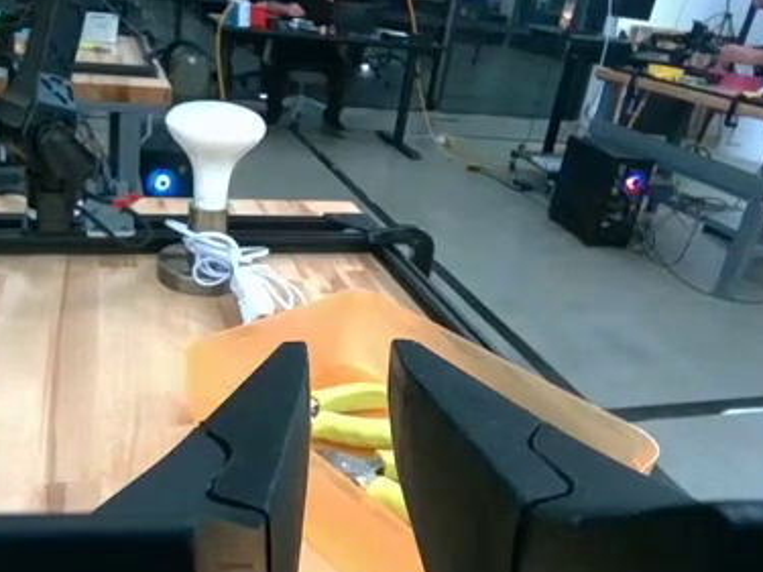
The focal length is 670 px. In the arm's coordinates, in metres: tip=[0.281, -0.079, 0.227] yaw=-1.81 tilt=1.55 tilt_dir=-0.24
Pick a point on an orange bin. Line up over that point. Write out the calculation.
Orange bin: pixel (348, 326)
Where the gripper would land: below the picture
Gap right in the picture ≈ 0.046 m
Gap up in the picture ≈ 0.394 m
Picture right, in the arm's axes = (cos(yaw), sin(yaw)) = (cos(-1.81), sin(-1.81)) = (-0.237, -0.972)
Picture up, in the arm's axes = (-sin(yaw), cos(yaw)) = (0.972, -0.237)
Move = gap right × picture right + gap up × picture up = 0.046 × (-0.237, -0.972) + 0.394 × (0.972, -0.237) = (0.372, -0.138) m
Goal = tip + move = (0.281, -0.079) + (0.372, -0.138) = (0.653, -0.217) m
Length of the move = √(0.372² + (-0.138)²) = 0.397 m
Lined up before the move (within 0.02 m)? 0.397 ≥ 0.02, so no
